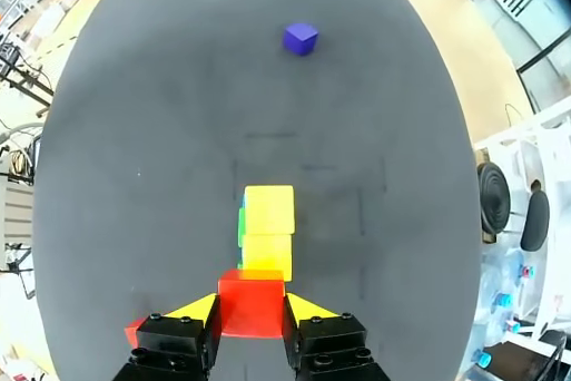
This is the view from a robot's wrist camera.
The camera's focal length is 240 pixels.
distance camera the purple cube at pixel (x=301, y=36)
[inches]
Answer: 8.6
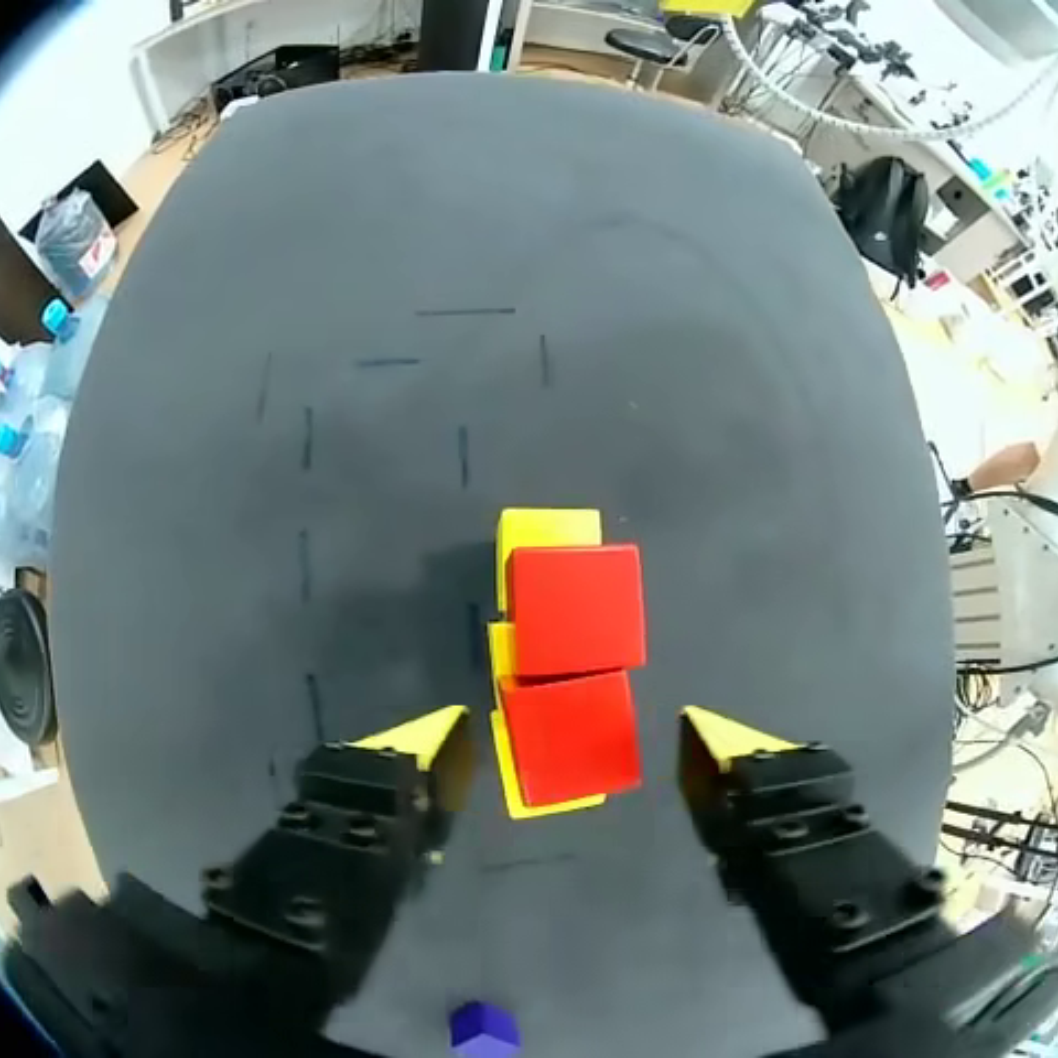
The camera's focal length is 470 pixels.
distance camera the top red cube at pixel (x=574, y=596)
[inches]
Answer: 4.3
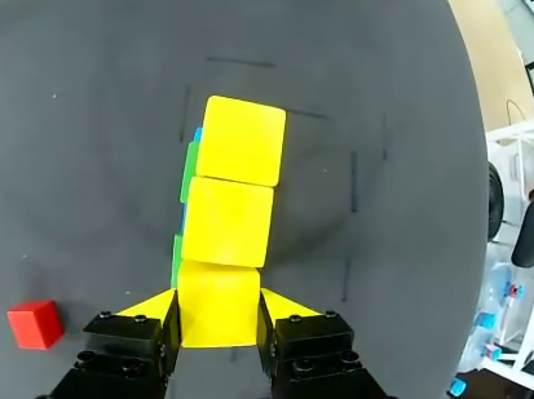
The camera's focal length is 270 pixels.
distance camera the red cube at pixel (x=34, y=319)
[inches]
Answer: 5.4
